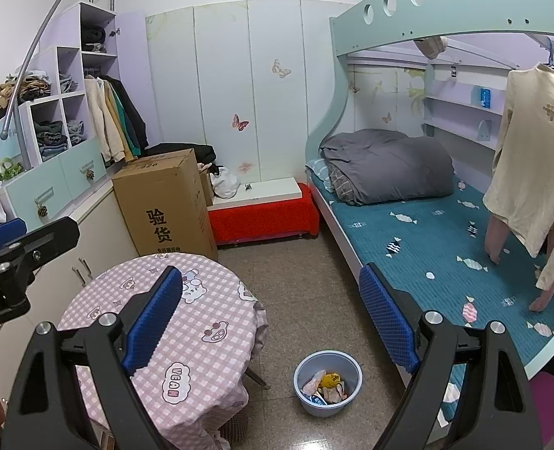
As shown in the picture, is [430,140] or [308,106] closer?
[430,140]

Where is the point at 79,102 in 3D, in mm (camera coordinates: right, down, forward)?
(-1141, -666, 990)

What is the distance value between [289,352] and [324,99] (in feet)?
5.634

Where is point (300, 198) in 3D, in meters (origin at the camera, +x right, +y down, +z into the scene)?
(0.163, -0.186, 1.756)

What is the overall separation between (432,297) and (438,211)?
712 millimetres

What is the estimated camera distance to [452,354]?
0.193 feet

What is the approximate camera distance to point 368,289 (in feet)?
0.361

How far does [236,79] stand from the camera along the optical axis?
5.213 feet

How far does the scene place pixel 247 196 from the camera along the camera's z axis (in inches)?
70.62

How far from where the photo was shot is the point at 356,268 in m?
1.156

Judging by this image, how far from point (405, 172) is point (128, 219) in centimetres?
165.6

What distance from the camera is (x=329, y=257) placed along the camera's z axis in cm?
173.8

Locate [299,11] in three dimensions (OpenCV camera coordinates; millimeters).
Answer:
(180, -1538, 1349)

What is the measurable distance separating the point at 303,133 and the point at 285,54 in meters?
0.632

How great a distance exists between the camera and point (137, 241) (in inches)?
53.99

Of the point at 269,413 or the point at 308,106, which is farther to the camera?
the point at 308,106

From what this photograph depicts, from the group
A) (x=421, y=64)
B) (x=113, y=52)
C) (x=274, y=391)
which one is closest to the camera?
(x=274, y=391)

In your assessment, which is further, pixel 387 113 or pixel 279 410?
pixel 387 113

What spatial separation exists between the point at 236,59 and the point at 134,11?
3.015 feet

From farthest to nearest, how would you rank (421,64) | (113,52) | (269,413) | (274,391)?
(421,64), (113,52), (274,391), (269,413)

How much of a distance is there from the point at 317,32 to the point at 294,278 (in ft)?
5.781

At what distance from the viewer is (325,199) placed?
5.280ft

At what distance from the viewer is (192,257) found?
2.424 ft
